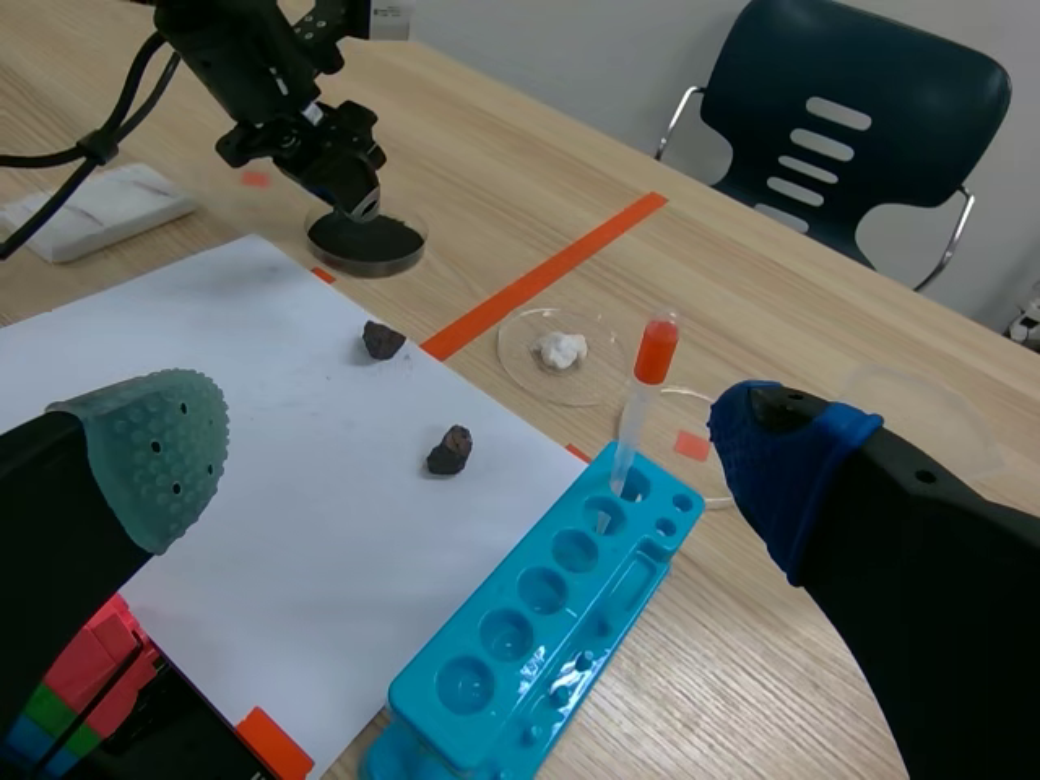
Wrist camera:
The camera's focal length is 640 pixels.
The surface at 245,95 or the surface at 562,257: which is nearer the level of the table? the surface at 562,257
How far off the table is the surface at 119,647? 26 millimetres
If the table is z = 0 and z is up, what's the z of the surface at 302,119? 112 millimetres
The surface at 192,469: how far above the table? 200 millimetres
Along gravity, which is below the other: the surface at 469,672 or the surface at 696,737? the surface at 696,737
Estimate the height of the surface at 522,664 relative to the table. 76 millimetres
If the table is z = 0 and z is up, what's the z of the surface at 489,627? 71 millimetres
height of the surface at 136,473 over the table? 209 millimetres
